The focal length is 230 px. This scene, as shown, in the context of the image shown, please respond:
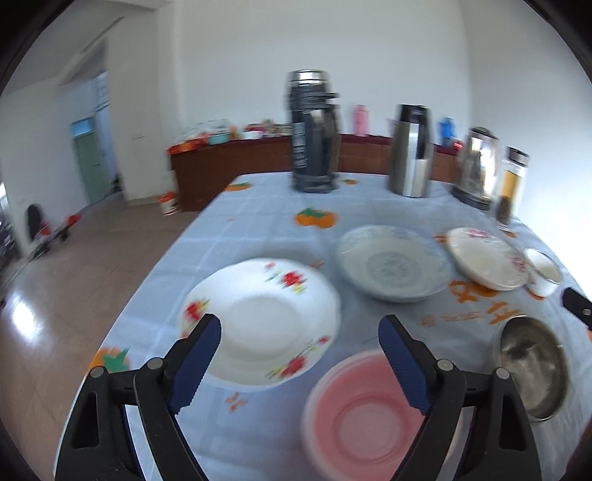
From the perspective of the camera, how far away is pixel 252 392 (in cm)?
18.4

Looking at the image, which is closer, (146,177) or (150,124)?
(150,124)

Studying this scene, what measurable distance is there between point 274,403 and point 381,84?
2.775 m

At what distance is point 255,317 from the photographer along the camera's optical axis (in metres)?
0.261

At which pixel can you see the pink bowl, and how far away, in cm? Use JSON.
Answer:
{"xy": [363, 418], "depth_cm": 15.5}

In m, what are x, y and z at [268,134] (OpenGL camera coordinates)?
(-0.324, 1.316, -2.216)

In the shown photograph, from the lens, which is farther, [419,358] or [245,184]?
[245,184]

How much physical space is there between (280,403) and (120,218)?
12.817 feet

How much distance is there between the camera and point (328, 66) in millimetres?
1825

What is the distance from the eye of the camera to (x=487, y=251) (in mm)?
338

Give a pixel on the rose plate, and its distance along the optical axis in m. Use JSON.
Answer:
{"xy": [259, 318], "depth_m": 0.259}

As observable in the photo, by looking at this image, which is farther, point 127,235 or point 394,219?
point 127,235

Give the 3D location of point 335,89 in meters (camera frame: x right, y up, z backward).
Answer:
(0.399, 1.808, -1.987)

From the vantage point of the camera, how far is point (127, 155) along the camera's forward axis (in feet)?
8.641

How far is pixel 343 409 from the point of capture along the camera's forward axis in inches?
6.47

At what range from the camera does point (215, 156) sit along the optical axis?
2200 mm

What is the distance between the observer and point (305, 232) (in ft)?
1.369

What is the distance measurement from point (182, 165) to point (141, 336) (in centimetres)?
262.2

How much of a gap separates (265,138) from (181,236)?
6.928 ft
